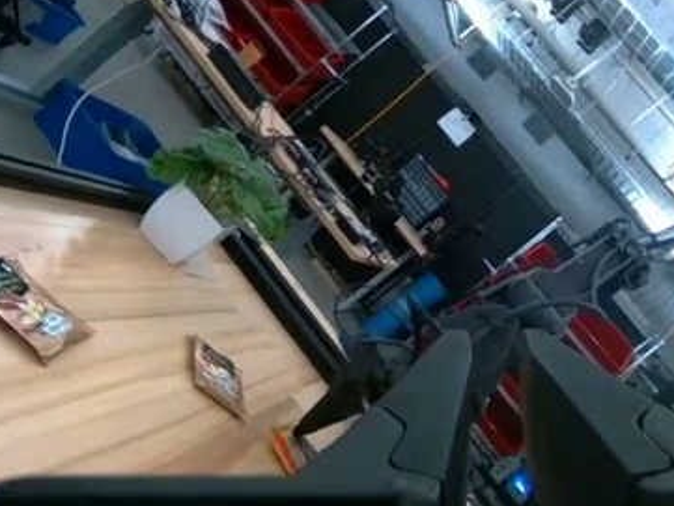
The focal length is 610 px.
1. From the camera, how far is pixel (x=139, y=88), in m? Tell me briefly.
Estimated at 3.89 meters.
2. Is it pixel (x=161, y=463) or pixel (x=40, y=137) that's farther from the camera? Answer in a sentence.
Pixel (x=40, y=137) is further.
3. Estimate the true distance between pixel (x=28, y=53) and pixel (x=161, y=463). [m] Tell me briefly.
Around 3.29 meters.
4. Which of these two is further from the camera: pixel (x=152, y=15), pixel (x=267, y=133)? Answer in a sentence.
That would be pixel (x=152, y=15).
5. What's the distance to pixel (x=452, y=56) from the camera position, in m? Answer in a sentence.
I'd say 4.67 meters.
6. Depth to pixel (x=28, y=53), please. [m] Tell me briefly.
Roughly 3.21 meters.
